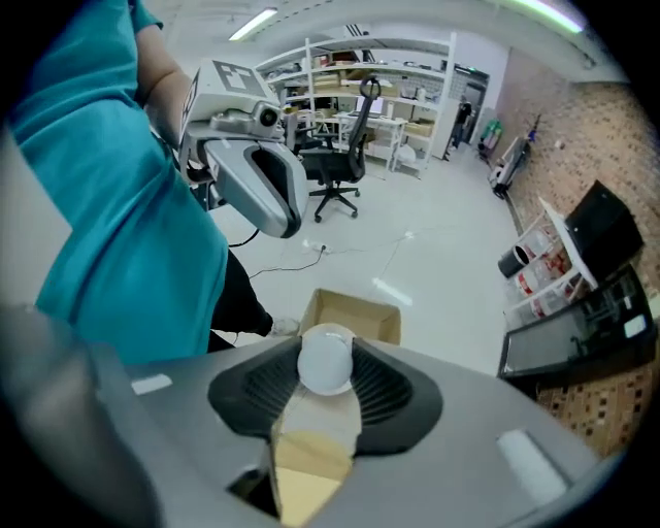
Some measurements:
Prompt: Need the closer of point x=349, y=166 and the point located at x=325, y=365 to the camera.
Response: The point located at x=325, y=365

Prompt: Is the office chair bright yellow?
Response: No, the office chair is black.

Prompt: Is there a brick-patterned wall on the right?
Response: Yes, there is a brick-patterned wall on the right.

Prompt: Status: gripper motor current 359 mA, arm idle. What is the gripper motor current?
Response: The gripper motor current is 359 mA.

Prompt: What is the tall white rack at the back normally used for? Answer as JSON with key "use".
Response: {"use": "storing items"}

